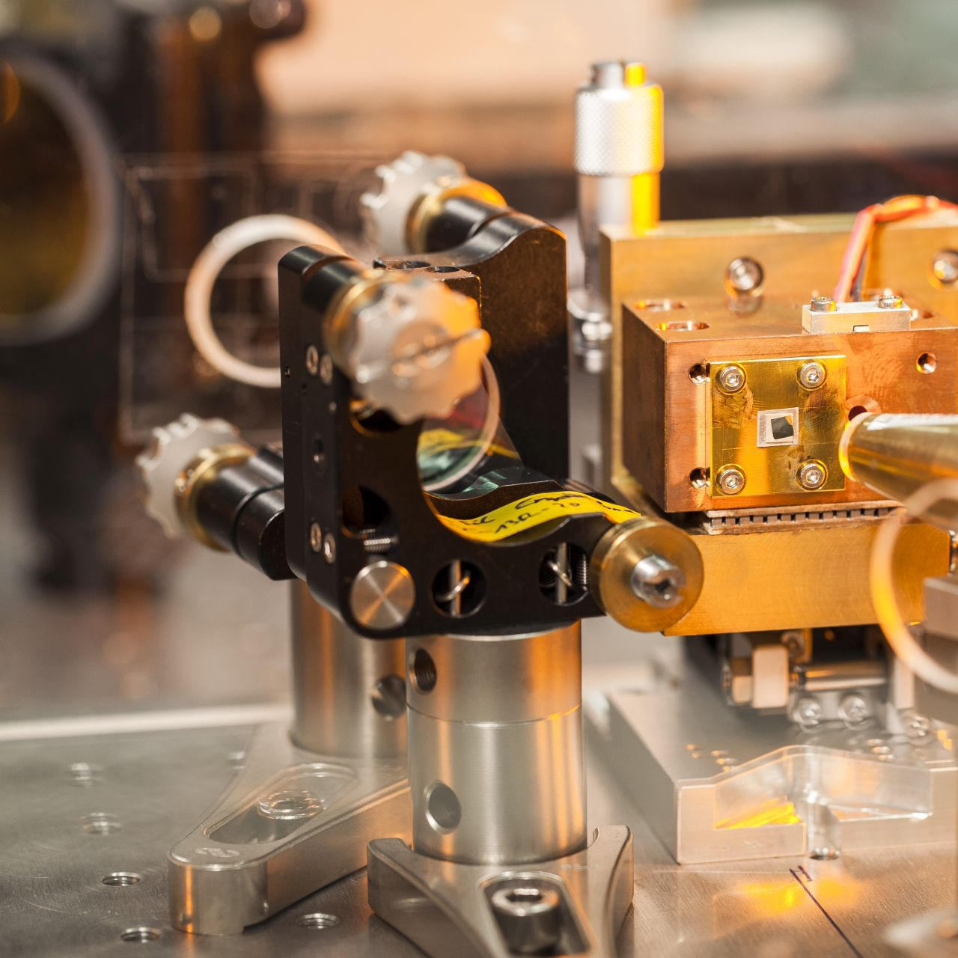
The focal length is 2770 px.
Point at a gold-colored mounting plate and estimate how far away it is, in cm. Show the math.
Location: (778, 424)
Edges: (709, 465), (846, 382)
Span in the image = √((846 - 709)² + (465 - 382)²) = 160 px
Real span ≈ 2.4 cm
Depth = focal length × real span / span in the image = 2770 × 2.4 / 160 = 41.5 cm
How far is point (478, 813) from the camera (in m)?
0.40
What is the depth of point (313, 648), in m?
0.46
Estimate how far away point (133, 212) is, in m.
0.54
